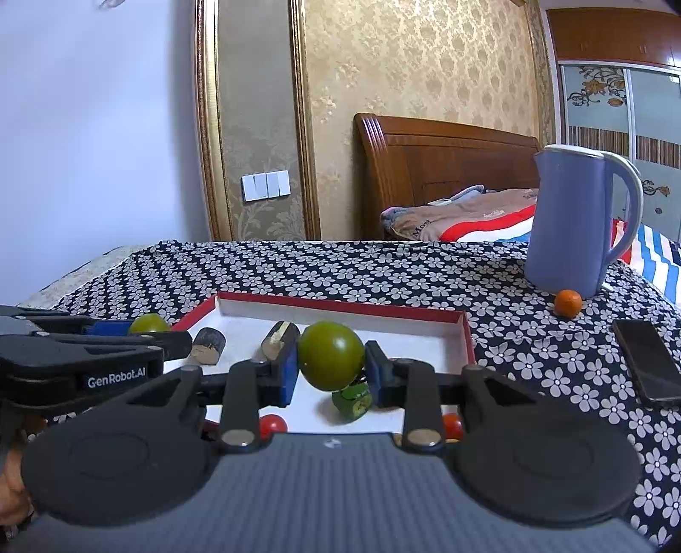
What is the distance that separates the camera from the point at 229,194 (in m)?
1.038

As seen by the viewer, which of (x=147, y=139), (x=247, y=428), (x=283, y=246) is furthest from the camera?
(x=147, y=139)

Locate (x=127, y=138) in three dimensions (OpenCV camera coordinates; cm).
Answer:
(-70.3, -45.2, 86.1)

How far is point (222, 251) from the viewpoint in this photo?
2.300ft

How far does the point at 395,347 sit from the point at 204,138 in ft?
3.031

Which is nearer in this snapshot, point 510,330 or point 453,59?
point 510,330

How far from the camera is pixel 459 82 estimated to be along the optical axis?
1.512 meters

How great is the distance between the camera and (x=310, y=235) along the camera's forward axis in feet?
4.080

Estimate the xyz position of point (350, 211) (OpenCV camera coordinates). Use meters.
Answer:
(0.084, -0.250, 1.355)

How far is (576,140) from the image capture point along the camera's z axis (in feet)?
7.997

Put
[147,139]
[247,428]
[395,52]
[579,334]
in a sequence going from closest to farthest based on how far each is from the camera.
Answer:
[247,428], [579,334], [147,139], [395,52]

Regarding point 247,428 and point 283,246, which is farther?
point 283,246

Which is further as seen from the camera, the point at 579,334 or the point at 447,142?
the point at 447,142

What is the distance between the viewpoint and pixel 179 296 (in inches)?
19.89

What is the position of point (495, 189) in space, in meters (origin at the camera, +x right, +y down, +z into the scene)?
(0.980, -0.476, 1.679)

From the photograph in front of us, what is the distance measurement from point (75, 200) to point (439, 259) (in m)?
1.125

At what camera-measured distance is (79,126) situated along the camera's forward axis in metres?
0.740

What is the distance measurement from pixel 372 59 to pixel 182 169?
37.66 inches

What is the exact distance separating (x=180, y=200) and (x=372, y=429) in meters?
1.056

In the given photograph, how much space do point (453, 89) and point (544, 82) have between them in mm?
1423

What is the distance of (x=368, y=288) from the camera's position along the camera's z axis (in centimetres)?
48.6

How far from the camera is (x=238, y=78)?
92.8 cm

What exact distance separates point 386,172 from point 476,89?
1037 millimetres
